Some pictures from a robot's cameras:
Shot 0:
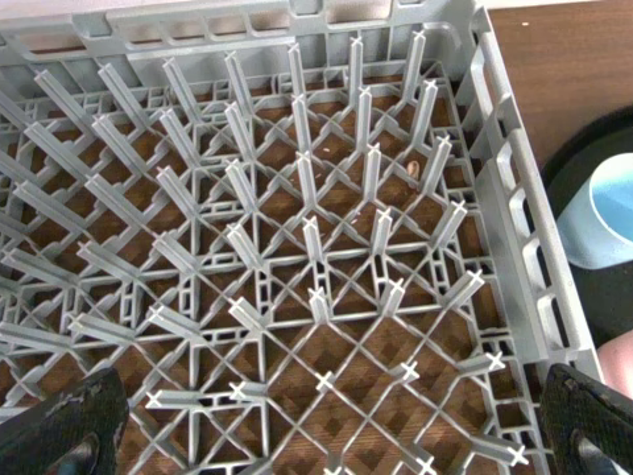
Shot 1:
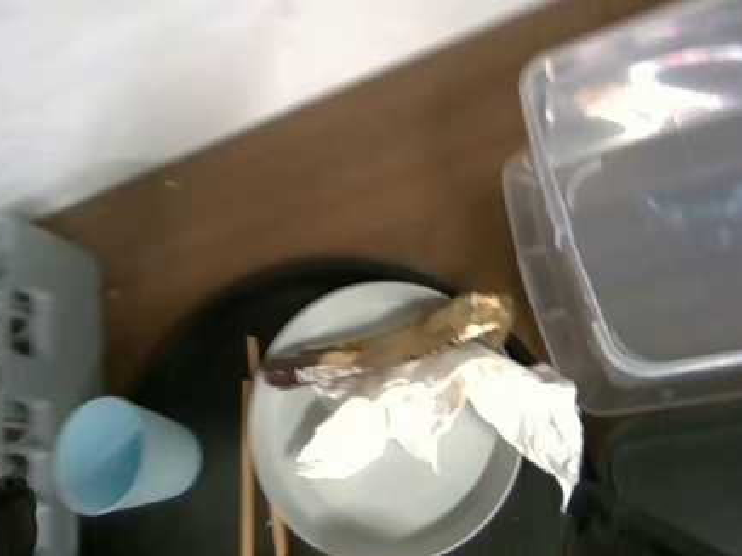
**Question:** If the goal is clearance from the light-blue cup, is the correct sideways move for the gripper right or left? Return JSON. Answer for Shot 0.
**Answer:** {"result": "left"}

